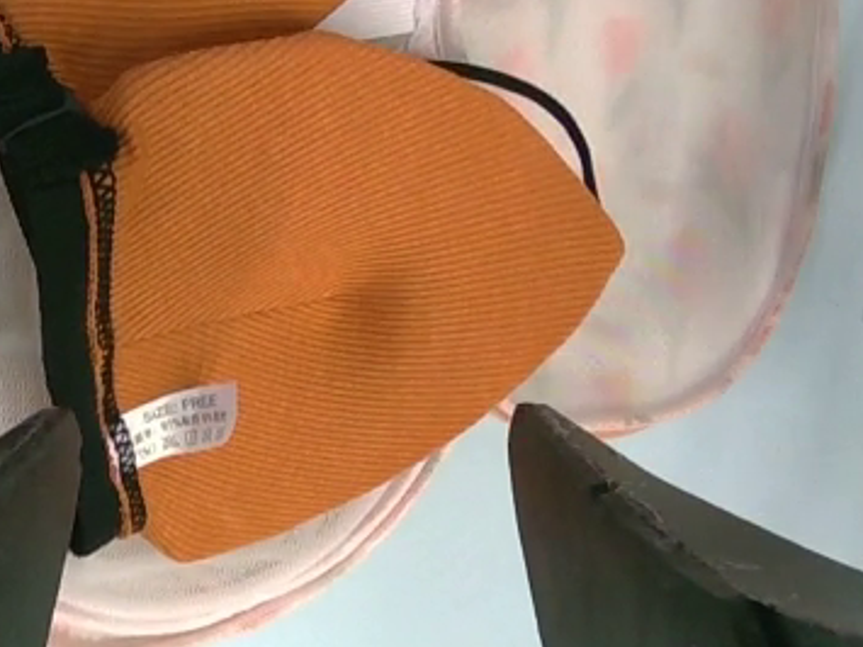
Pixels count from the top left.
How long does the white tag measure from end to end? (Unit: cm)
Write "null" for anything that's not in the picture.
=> 2.5 centimetres
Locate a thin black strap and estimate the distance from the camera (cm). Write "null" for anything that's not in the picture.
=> (40, 188), 18.5 centimetres
